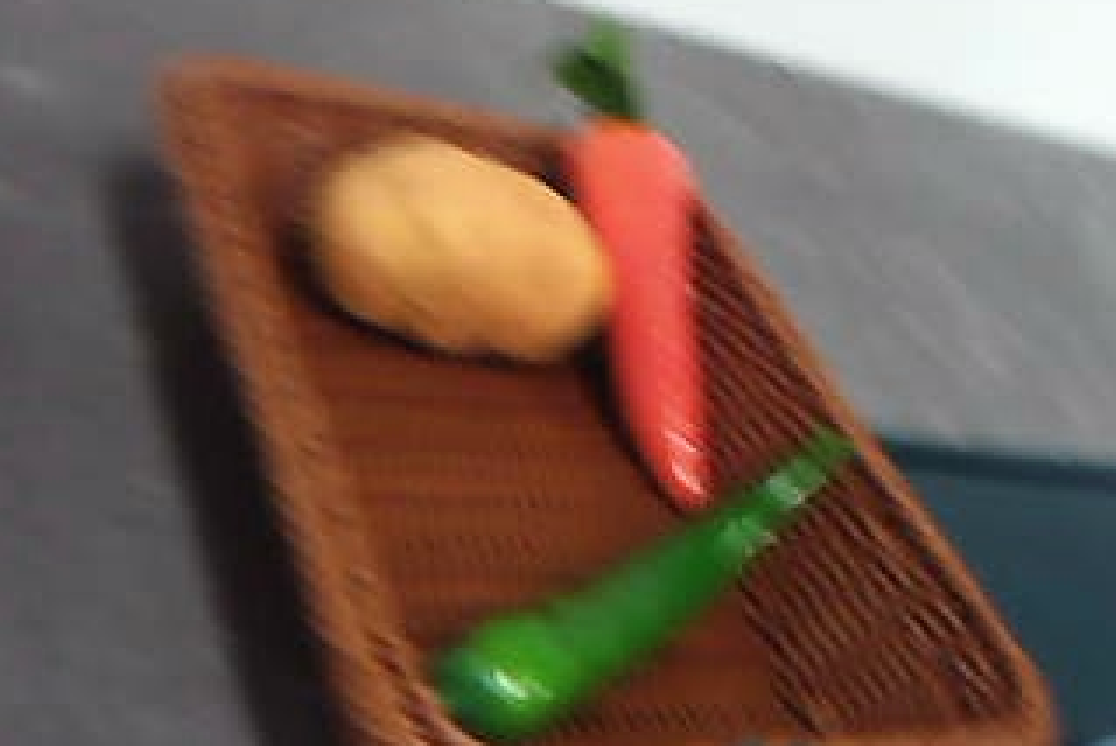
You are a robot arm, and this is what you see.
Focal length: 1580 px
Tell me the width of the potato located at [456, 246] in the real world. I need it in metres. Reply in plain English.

To fit around the potato located at [456, 246], the fingers should spread 0.060 metres.

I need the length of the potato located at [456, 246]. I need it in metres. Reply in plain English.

Judging from the image, the potato located at [456, 246] is about 0.096 metres long.

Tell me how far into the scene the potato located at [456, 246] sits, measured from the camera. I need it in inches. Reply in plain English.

The potato located at [456, 246] sits 18.6 inches from the camera.

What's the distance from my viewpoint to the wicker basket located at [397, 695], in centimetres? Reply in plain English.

From the lens, the wicker basket located at [397, 695] is about 32.1 centimetres away.

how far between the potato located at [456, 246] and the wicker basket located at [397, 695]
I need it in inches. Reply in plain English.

A straight line from the potato located at [456, 246] to the wicker basket located at [397, 695] would be 7.5 inches long.

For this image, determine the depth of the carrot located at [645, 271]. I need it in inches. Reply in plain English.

The carrot located at [645, 271] appears at a camera distance of 20.2 inches.

